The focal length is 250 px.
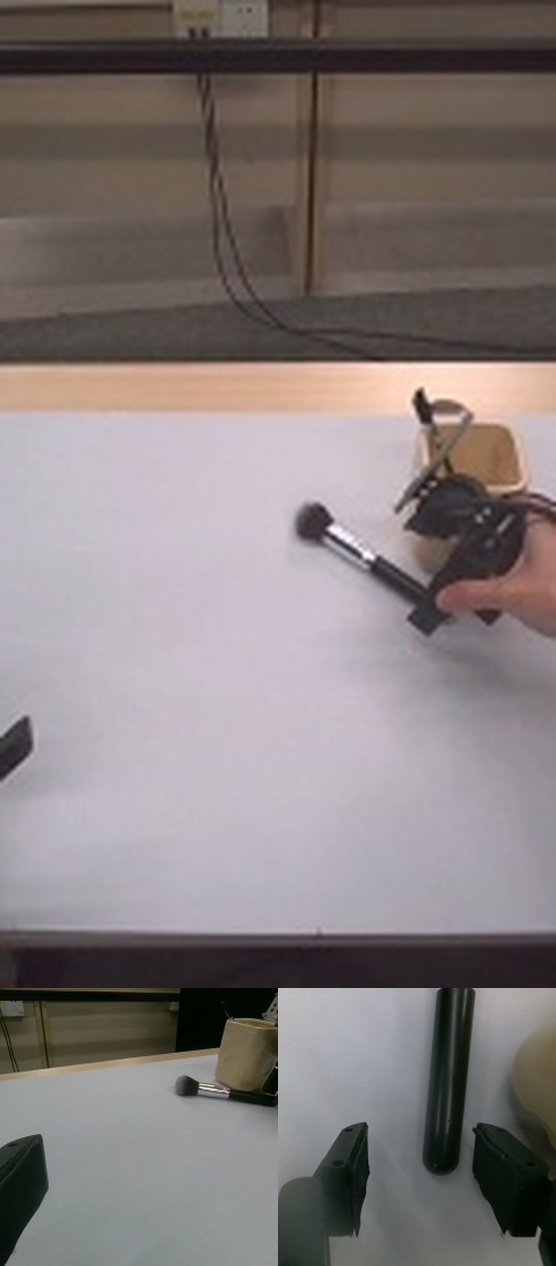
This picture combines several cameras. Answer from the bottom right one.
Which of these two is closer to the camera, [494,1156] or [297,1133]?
[494,1156]

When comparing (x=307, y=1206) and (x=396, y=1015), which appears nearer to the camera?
(x=307, y=1206)

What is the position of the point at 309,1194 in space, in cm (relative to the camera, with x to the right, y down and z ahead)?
(-2.7, 1.7, 6.3)

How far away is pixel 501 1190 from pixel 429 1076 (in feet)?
0.189

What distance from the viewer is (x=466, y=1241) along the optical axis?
12.6 centimetres

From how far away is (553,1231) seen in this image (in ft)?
0.220

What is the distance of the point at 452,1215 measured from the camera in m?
0.125

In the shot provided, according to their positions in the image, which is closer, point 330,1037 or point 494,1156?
point 494,1156

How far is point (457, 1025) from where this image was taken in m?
0.104

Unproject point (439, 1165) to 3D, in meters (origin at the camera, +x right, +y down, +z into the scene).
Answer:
(0.010, 0.017, 0.111)

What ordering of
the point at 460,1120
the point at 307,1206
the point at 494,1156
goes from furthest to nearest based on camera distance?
1. the point at 460,1120
2. the point at 494,1156
3. the point at 307,1206

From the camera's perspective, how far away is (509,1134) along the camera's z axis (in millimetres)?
89

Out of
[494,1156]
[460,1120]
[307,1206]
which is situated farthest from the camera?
[460,1120]

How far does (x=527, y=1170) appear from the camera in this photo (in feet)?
0.228

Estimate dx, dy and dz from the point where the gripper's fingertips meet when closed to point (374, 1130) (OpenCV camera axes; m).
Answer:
(-0.021, -0.004, 0.010)

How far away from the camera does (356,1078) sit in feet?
0.396

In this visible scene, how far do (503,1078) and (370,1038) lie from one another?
0.217ft

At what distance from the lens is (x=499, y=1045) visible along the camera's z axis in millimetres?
120

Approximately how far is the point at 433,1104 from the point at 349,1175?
0.054 meters

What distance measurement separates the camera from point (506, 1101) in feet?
0.400

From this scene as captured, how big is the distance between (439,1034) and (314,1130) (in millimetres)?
75

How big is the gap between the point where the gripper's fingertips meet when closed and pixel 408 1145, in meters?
0.012

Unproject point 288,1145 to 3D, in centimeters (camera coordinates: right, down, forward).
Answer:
(-6.5, 1.0, 12.2)

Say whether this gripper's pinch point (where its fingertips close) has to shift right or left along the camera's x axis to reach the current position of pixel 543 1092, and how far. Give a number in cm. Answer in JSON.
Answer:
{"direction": "right", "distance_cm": 4.6}

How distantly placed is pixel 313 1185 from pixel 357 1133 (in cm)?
2.6

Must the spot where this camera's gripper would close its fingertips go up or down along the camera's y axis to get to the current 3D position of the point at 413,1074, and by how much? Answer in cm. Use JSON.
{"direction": "up", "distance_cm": 3.1}

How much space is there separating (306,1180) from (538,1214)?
0.065 meters
